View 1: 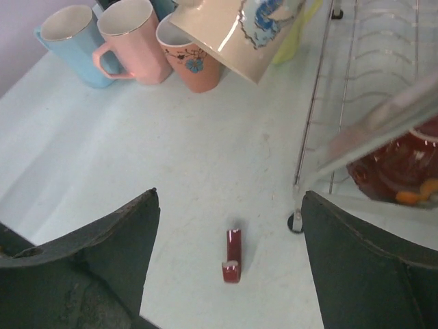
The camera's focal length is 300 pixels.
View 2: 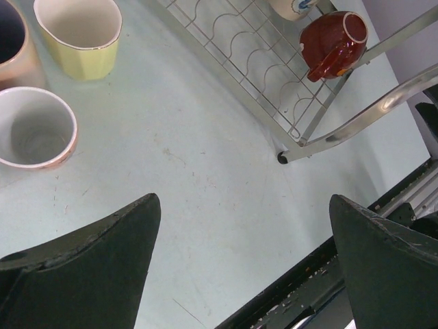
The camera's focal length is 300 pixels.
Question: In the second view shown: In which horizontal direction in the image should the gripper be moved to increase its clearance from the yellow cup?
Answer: right

